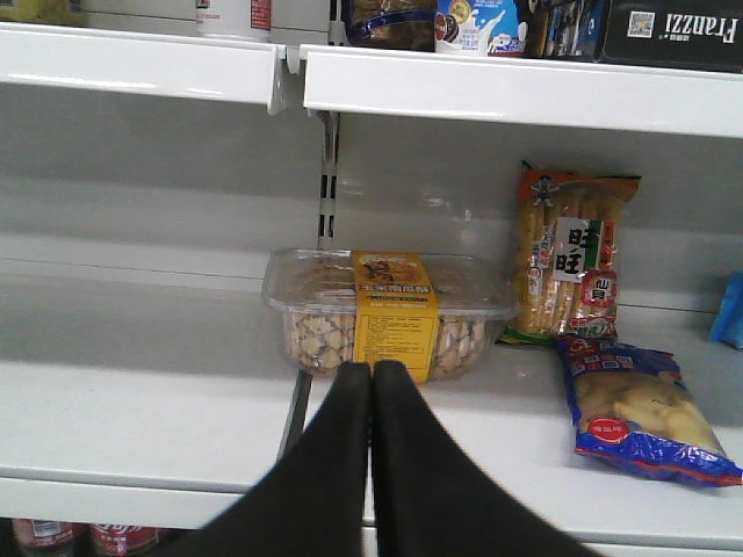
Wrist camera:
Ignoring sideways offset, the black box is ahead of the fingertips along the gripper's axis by 9.0 inches.
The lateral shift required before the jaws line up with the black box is 6.3 inches to the right.
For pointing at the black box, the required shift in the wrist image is up.
